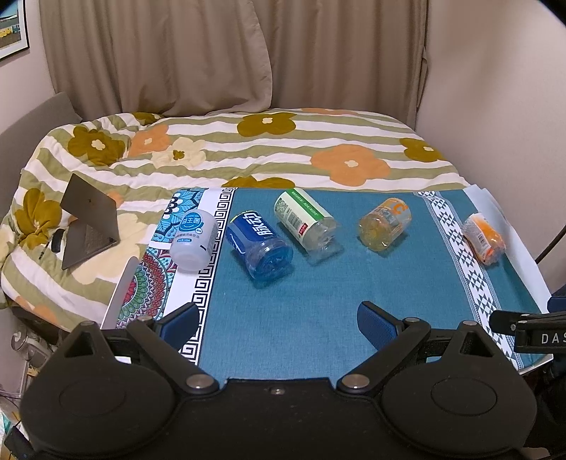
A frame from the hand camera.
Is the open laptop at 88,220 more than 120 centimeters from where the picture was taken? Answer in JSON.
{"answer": false}
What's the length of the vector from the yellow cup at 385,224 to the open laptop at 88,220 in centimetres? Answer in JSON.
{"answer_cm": 72.8}
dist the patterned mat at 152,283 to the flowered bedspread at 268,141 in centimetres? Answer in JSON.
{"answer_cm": 82.1}
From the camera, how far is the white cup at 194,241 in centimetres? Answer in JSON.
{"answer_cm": 34.4}
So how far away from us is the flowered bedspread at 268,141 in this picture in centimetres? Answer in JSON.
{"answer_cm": 101.4}
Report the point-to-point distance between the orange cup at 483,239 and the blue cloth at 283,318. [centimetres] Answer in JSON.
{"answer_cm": 36.1}
